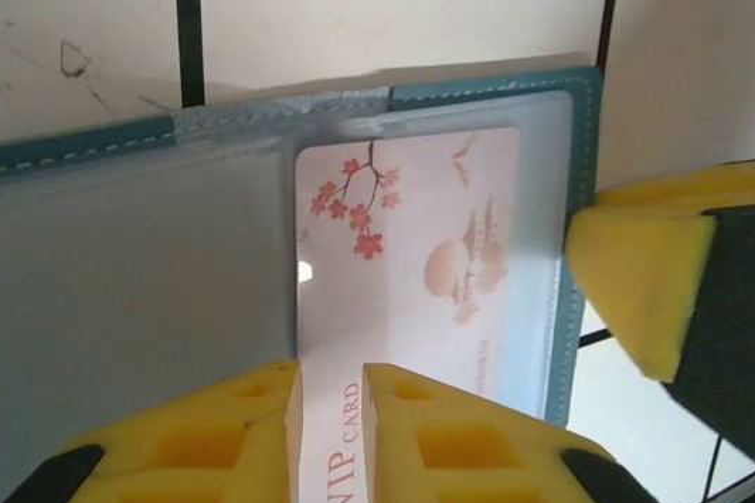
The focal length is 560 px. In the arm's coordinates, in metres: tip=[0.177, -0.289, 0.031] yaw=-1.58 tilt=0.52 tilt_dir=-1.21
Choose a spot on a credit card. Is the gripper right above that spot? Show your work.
Credit card: pixel (419, 254)
Going straight down, the gripper lands at: (282, 330)
Offset right in the image ≈ 0.032 m
Offset up in the image ≈ 0.011 m
Image right, in the arm's axes = (cos(yaw), sin(yaw)) = (cos(-1.58), sin(-1.58)) = (-0.009, -1.000)
Image up, in the arm's axes = (-sin(yaw), cos(yaw)) = (1.000, -0.009)
Move = offset right · image right + offset up · image up = 0.032 · (-0.009, -1.000) + 0.011 · (1.000, -0.009) = (0.011, -0.032) m
Goal = tip + move = (0.177, -0.289) + (0.011, -0.032) = (0.188, -0.321) m
Distance to move = √(0.011² + (-0.032)²) = 0.034 m
Lined up (within 0.02 m)? 0.034 ≥ 0.02, so no
